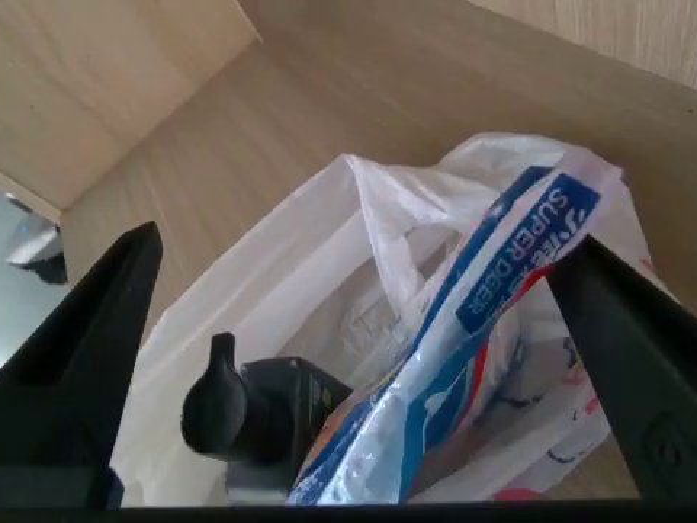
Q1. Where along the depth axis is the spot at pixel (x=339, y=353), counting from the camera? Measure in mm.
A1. Roughly 304 mm from the viewpoint.

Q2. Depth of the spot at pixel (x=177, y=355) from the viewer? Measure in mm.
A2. Depth: 311 mm.

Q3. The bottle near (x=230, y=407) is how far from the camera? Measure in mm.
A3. Around 171 mm.

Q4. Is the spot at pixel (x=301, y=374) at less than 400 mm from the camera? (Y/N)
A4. Y

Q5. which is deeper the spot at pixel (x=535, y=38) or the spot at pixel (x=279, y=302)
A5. Farther: the spot at pixel (x=535, y=38)

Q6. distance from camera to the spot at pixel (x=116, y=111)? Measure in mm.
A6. Approximately 524 mm.

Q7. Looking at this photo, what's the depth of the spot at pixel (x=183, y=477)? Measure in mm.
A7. I'd estimate 283 mm.

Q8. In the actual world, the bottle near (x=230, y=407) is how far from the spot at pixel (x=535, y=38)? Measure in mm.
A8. About 376 mm, straight-line.

